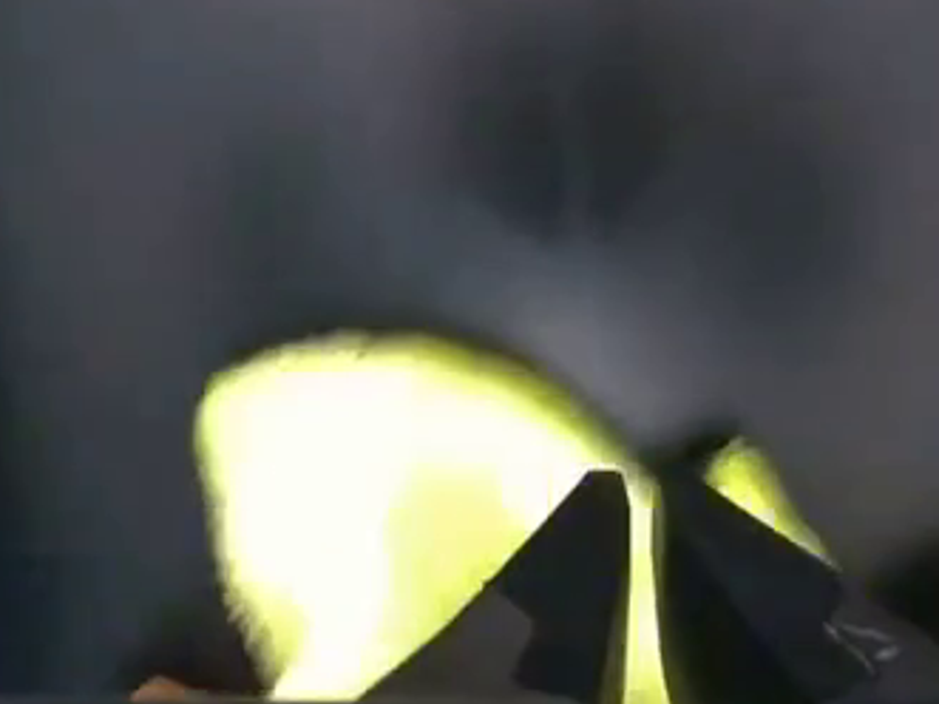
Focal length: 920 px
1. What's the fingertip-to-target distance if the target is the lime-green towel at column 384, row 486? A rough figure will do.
5 centimetres
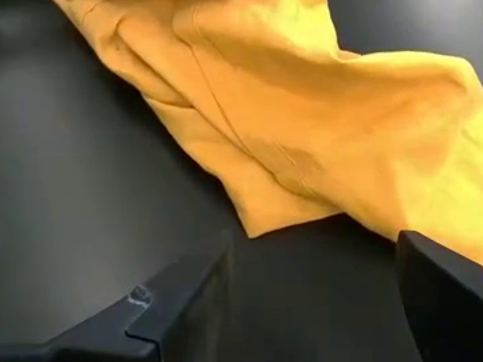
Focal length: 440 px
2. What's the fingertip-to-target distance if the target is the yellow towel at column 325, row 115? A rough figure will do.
13 centimetres
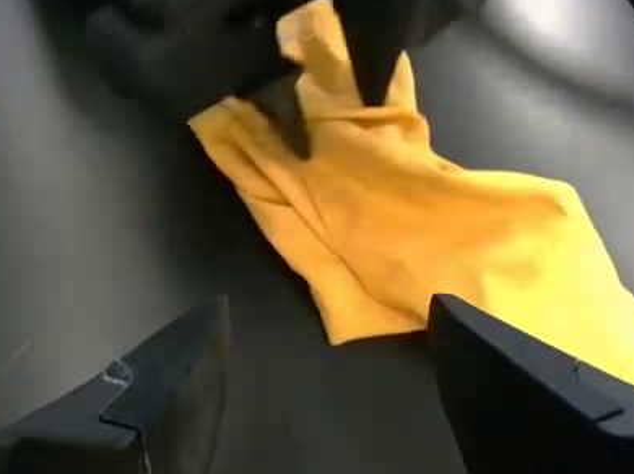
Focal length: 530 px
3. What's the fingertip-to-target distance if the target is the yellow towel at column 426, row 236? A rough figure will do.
17 centimetres
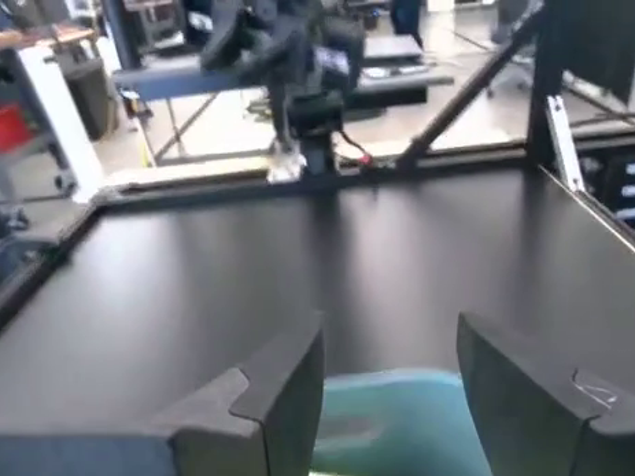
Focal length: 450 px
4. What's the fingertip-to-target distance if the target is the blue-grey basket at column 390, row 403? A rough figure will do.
13 centimetres
